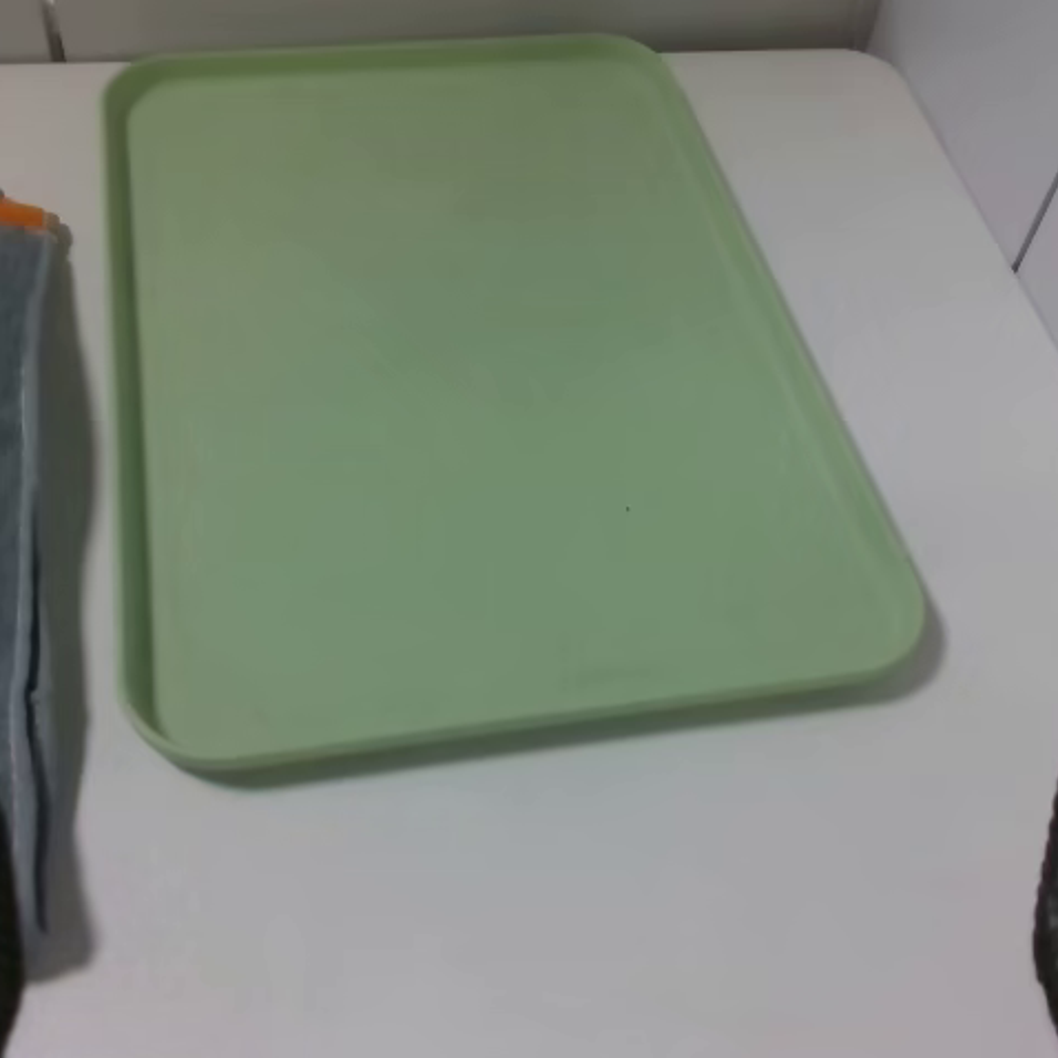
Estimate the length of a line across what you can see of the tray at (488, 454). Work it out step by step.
True size ≈ 26.8 cm
Edge pixels: (119, 419), (812, 370)
Size in pixels = sqrt((812 - 119)^2 + (419 - 370)^2) = 695 px
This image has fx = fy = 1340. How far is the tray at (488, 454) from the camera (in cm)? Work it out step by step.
Distance from the camera = focal length * true size / size in pixels = 1340 * 26.8 / 695 = 51.7 cm
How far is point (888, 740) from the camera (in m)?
0.437
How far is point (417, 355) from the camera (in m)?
0.531
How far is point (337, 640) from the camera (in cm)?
44.4
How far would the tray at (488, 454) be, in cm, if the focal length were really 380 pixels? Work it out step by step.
Distance from the camera = focal length * true size / size in pixels = 380 * 26.8 / 695 = 14.7 cm
